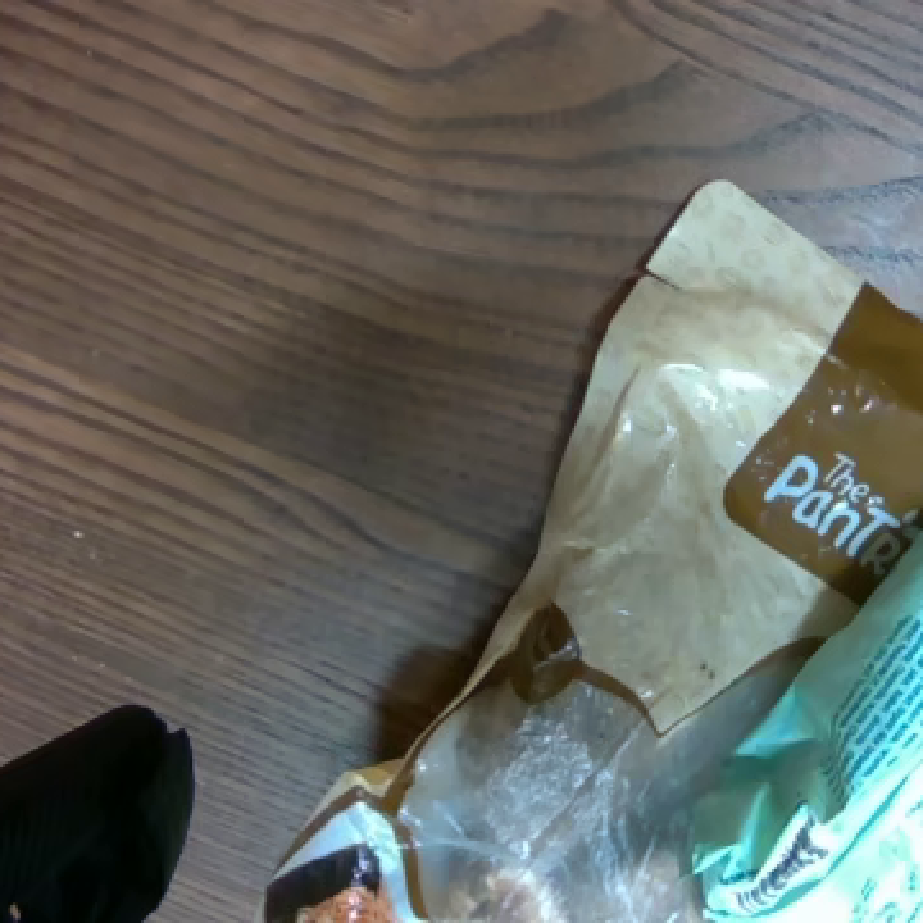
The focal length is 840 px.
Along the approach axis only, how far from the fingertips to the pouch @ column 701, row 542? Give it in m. 0.087m more.
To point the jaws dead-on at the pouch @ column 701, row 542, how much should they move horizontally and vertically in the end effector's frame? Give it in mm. It's 29mm to the right and 25mm down.
